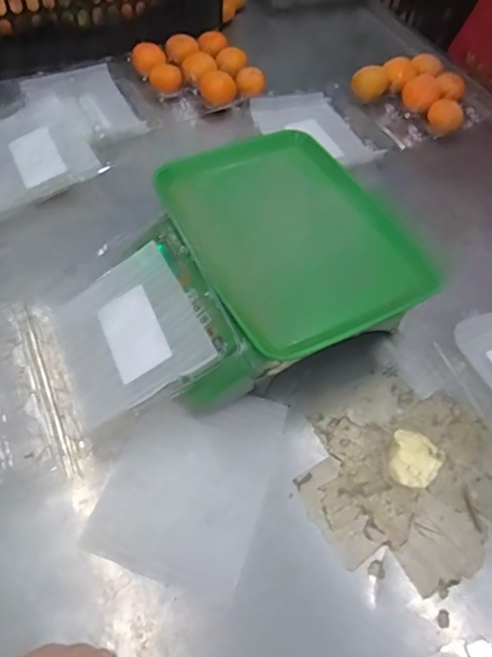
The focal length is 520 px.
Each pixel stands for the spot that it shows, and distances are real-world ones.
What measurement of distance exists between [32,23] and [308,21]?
55.6 centimetres

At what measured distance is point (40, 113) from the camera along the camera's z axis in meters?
0.78

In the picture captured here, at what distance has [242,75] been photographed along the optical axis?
2.892 feet

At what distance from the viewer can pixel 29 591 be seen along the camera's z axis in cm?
46.4

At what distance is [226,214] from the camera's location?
0.60 m

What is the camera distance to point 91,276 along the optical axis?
2.025 ft

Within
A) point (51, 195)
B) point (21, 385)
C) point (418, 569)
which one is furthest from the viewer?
point (51, 195)

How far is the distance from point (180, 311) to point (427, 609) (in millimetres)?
367

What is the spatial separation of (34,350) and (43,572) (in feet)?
0.78

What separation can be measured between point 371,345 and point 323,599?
0.29 meters

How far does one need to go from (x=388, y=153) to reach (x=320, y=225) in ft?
0.99

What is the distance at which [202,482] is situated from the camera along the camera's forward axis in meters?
0.52

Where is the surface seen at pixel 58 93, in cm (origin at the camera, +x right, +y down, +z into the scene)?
(-29.2, -36.6, 81.0)

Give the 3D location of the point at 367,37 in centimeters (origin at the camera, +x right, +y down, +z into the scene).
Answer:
(24.5, -58.7, 105.0)

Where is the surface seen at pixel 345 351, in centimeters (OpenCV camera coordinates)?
(12.0, 2.8, 62.3)

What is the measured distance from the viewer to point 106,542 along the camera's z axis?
0.49 m

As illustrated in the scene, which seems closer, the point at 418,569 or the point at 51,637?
the point at 51,637

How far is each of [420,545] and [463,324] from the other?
0.26m

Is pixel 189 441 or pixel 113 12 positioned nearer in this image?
pixel 189 441

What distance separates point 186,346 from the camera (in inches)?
20.67

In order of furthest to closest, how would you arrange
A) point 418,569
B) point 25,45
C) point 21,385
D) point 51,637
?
1. point 25,45
2. point 21,385
3. point 418,569
4. point 51,637

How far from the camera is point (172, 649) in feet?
1.48

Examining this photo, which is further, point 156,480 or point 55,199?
point 55,199
